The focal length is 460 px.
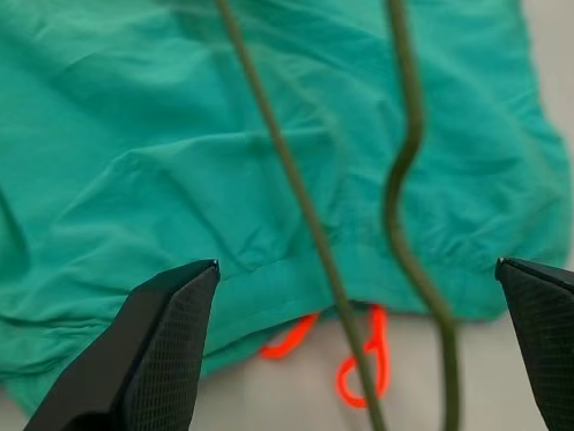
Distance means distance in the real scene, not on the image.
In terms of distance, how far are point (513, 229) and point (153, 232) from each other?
0.547 feet

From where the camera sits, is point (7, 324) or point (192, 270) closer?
point (192, 270)

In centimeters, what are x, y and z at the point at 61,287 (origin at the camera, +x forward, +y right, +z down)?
(15.9, -7.7, 2.5)

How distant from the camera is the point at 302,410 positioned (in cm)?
17.5

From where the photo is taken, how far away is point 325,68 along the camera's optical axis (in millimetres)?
236

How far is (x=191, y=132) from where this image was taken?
202mm

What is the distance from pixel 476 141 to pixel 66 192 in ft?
0.653

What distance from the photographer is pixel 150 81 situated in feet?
0.672

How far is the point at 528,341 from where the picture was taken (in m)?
0.088

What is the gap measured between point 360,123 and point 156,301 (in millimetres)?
165

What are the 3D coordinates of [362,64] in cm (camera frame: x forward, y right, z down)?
(25.0, 4.1, -8.3)

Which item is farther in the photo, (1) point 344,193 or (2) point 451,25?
(2) point 451,25

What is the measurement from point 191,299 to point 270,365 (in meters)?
0.103

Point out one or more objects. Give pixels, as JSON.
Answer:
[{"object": "orange drawstring", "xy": [380, 359]}]

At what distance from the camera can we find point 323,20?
0.253 m

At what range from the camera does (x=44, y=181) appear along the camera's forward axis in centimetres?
17.9

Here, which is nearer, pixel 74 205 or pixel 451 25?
pixel 74 205

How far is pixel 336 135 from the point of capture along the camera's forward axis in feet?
0.680
